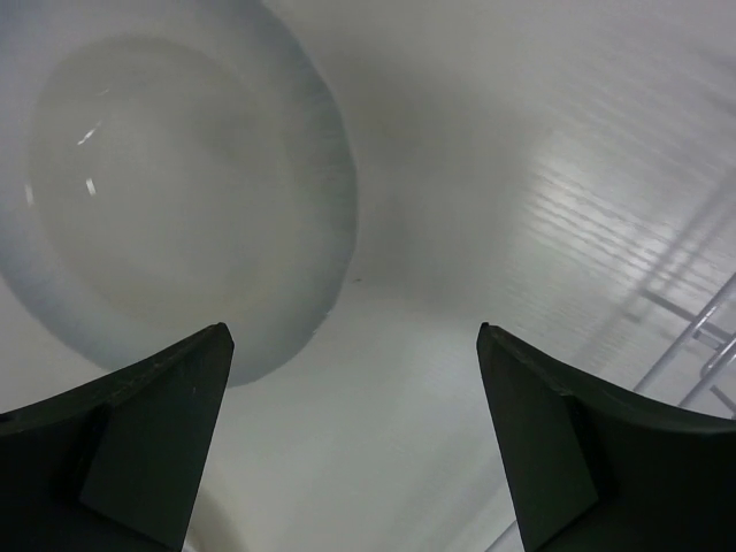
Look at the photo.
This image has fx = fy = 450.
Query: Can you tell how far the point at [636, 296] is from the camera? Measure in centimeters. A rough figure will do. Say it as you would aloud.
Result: twenty centimetres
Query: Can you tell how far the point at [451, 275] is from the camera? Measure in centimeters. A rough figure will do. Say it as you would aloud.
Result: twenty-one centimetres
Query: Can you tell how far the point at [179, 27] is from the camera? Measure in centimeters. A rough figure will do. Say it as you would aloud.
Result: nineteen centimetres
